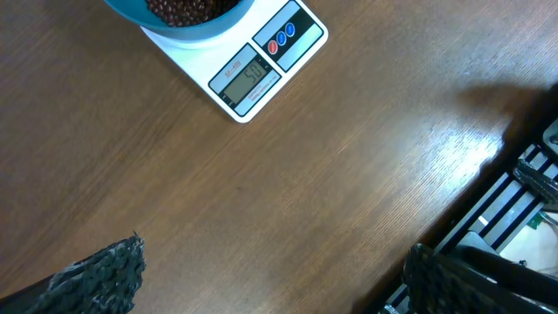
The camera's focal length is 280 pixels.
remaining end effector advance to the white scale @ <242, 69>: 10 inches
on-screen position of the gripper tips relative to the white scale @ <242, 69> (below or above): below
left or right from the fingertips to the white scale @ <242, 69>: left
